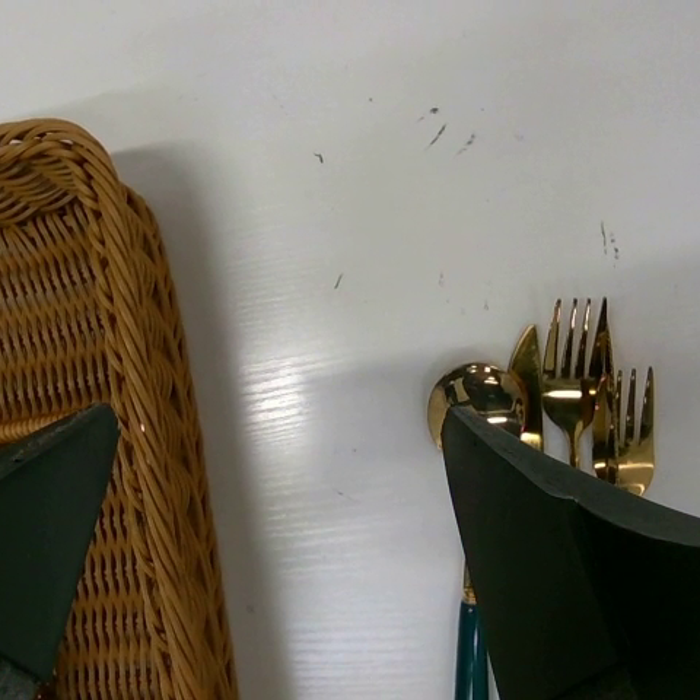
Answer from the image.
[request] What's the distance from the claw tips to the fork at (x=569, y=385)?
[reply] 5.9 in
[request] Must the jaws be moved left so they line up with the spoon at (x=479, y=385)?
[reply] no
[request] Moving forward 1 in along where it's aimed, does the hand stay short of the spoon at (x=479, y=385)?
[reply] yes
